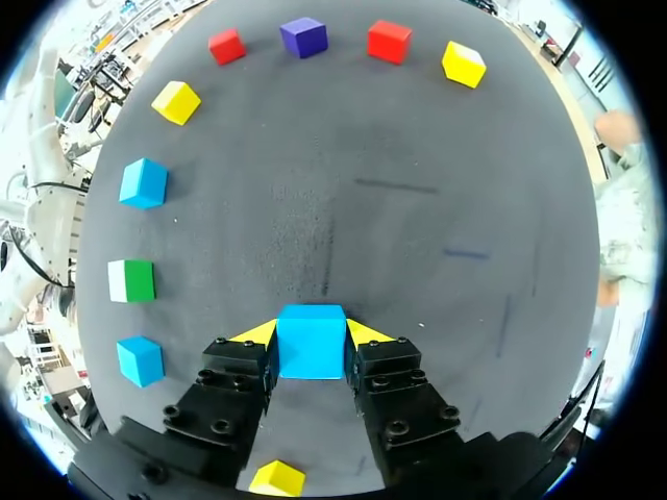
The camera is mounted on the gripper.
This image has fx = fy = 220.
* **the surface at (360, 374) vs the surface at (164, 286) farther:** the surface at (164, 286)
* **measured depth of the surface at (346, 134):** 13 cm
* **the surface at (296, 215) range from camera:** 13 cm
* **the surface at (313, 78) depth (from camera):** 14 cm
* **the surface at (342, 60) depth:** 14 cm
